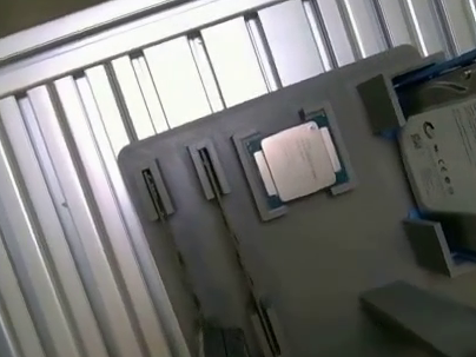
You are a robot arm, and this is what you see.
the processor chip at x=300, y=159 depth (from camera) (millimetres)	294
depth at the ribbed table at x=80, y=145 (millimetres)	300
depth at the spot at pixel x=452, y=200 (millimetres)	275
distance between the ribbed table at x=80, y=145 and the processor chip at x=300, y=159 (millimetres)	143
